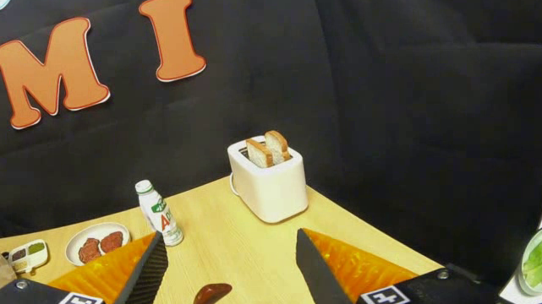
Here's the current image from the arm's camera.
Operator: Estimate depth: point (195,60). I need it in mm. Leave out the unit.
Robot: 771
Operator: Estimate depth: point (198,77). I need it in mm. Leave out the unit.
Robot: 795
Operator: Estimate depth: point (292,253). I need it in mm. Leave out the unit.
Robot: 509
Operator: Estimate depth: point (163,78). I need it in mm. Leave out the unit.
Robot: 743
Operator: Estimate depth: point (49,14). I need it in mm. Leave out the unit.
Robot: 495
Operator: Estimate depth: point (130,212). I need it in mm. Leave out the unit.
Robot: 754
Operator: Tell me the distance from the camera to point (290,73). I need it in mm. Leave out the unit.
Robot: 930
Operator: need distance point (49,14) to point (198,77)
I need it in mm. Leave out the unit.
Robot: 547
